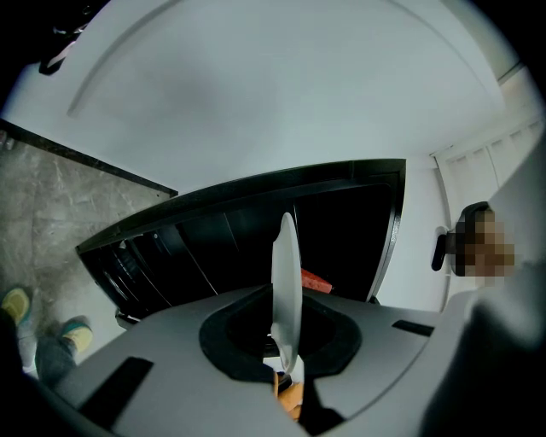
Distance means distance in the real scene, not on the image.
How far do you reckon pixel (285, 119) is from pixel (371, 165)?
47.6 cm
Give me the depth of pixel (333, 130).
54.8 cm
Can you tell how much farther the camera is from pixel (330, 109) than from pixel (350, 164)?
27.7 cm
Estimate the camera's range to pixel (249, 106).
36.4 cm
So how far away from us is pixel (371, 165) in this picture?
13.9 cm
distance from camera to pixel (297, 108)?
40.6 cm
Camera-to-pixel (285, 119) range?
45.9 cm
